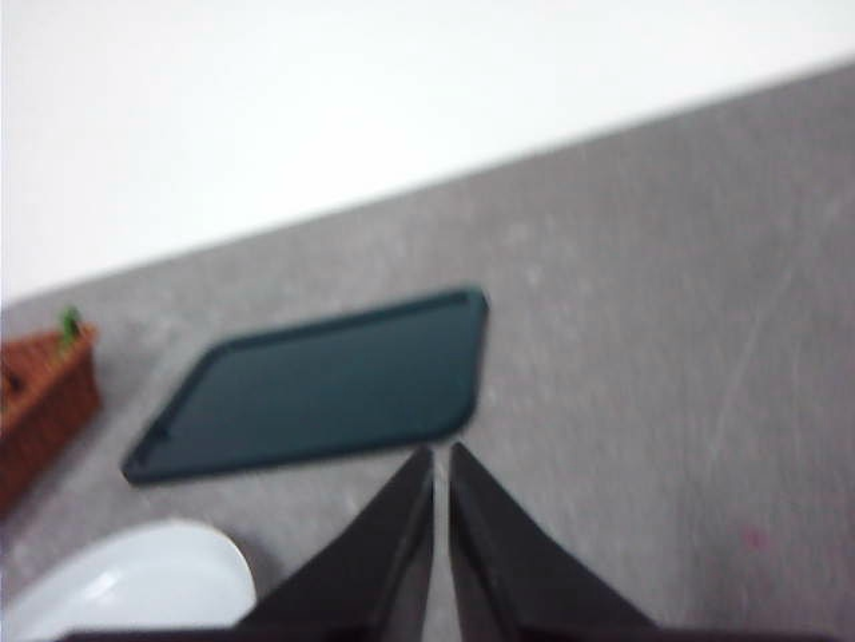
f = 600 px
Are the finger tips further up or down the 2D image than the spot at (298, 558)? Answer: up
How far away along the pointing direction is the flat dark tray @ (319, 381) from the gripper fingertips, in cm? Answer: 30.2 cm
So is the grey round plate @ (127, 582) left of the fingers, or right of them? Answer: left
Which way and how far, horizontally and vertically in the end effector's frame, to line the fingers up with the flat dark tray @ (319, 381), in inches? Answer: left 3.5 in, down 5.4 in
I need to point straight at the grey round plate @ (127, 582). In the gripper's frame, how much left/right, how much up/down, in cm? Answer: left 17.8 cm, down 19.3 cm
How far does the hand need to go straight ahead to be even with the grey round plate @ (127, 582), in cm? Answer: 16.4 cm
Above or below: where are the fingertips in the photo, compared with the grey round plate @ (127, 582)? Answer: above
